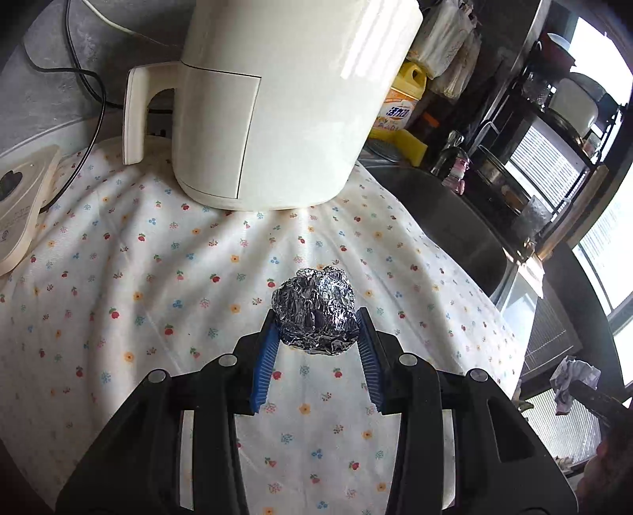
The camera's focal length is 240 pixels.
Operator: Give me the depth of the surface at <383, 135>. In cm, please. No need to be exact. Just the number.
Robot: 50
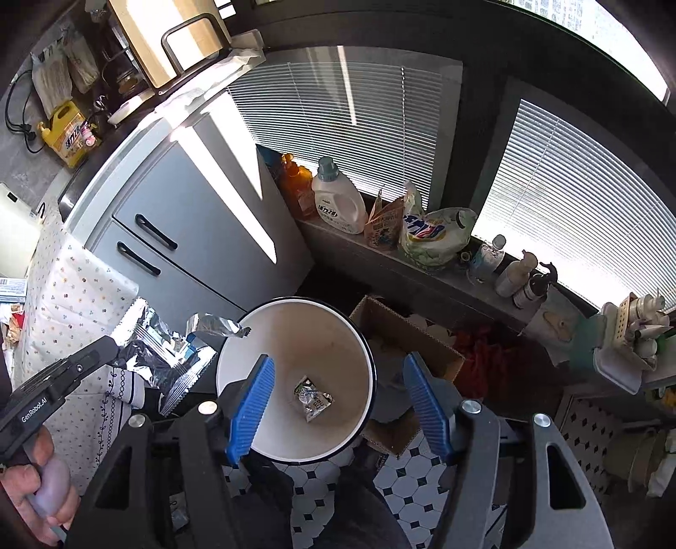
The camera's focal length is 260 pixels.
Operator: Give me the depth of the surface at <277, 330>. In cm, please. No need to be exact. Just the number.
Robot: 45
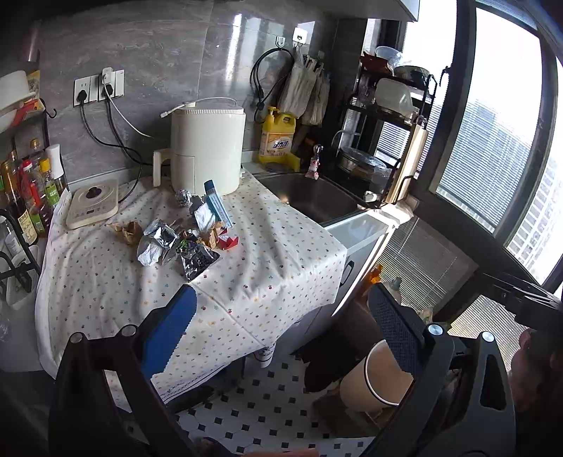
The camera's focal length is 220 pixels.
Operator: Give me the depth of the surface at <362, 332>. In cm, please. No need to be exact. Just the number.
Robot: 106
